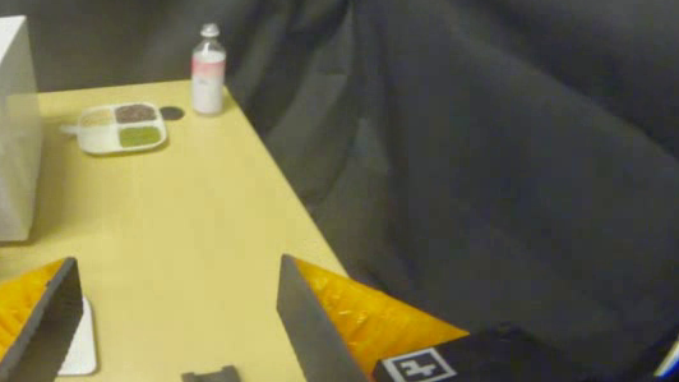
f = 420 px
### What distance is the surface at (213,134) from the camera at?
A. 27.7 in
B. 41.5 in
A

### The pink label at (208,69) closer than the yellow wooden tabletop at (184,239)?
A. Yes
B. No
B

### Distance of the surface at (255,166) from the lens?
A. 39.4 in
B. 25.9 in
B

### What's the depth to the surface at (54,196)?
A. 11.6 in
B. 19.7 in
B

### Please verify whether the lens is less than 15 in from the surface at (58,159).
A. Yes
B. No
B

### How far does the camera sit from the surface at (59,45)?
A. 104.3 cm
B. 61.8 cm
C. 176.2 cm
B

